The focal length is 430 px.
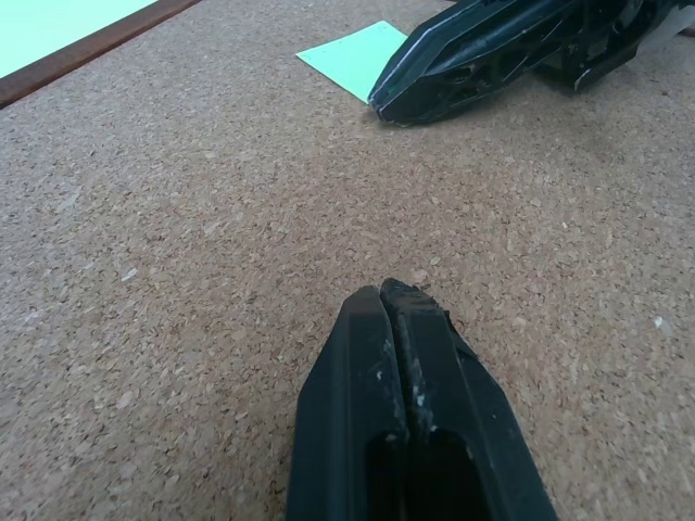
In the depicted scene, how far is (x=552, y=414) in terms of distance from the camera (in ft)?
0.289

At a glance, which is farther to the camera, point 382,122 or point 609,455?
point 382,122

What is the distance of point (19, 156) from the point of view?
148 mm

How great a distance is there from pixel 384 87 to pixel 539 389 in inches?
4.31

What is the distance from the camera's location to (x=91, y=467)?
0.273 feet

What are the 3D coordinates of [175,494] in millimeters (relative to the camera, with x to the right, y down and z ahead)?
(-32, 44, 80)

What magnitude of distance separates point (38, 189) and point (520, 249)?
0.494 feet

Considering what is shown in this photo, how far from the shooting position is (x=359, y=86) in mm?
175

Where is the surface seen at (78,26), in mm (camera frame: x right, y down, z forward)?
(-138, -124, 218)

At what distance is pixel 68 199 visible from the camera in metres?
0.133

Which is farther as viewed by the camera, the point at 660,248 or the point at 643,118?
the point at 643,118

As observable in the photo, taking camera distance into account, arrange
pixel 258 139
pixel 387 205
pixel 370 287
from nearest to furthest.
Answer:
pixel 370 287 → pixel 387 205 → pixel 258 139

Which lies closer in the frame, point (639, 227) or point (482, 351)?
point (482, 351)

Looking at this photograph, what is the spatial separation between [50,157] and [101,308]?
76mm

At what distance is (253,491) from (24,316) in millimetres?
74

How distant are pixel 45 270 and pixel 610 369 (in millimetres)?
144

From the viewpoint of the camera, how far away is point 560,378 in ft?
0.306

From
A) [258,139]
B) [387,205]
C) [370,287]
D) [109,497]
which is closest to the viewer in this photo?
[109,497]

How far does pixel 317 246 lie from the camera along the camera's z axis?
119mm

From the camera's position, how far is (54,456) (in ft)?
0.277

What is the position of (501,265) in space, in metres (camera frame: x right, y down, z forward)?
(0.042, 0.000, 0.114)

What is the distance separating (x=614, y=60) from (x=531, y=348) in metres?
0.126

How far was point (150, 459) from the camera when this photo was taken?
0.275 feet
